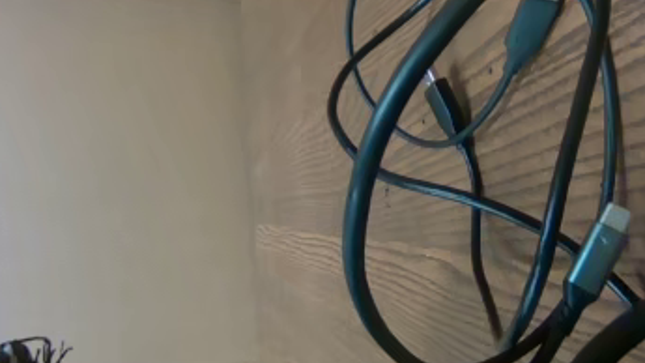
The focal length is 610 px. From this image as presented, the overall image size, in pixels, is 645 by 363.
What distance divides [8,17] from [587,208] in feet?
3.185

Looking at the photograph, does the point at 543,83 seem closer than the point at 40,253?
Yes

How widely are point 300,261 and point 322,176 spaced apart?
14.4 cm

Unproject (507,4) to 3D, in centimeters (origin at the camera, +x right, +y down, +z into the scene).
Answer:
(8.4, -8.0, 26.9)

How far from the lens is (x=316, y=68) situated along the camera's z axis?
579 millimetres

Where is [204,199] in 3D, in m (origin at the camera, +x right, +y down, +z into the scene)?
(-0.192, 0.028, 1.017)

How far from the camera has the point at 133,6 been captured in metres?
1.000

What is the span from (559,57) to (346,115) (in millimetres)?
278

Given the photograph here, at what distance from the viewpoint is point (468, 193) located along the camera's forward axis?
0.962 ft

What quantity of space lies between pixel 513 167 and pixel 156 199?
31.88 inches

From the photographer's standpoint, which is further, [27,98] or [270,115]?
[27,98]

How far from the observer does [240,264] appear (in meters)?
1.024

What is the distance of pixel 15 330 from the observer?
3.077 ft

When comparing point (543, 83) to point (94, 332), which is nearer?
point (543, 83)

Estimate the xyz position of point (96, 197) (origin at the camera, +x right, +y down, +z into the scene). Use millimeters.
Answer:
(-354, 24, 976)

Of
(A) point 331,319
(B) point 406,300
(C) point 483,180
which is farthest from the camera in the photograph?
(A) point 331,319

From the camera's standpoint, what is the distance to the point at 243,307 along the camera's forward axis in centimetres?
102.2

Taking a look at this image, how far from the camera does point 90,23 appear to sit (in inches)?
38.68

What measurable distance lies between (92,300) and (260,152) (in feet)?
1.169

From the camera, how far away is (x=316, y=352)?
0.637 meters

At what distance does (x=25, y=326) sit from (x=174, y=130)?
14.58 inches

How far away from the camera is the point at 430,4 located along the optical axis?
1.125 ft

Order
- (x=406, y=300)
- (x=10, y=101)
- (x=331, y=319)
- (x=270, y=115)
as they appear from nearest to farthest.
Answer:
1. (x=406, y=300)
2. (x=331, y=319)
3. (x=270, y=115)
4. (x=10, y=101)
